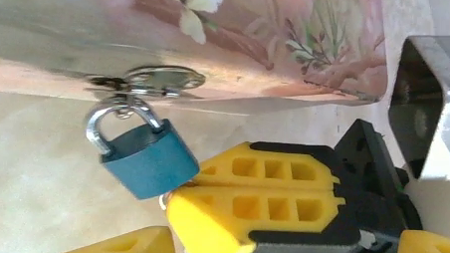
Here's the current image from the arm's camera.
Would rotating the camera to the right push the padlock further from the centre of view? Yes.
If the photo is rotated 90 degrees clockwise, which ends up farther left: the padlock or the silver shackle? The padlock.
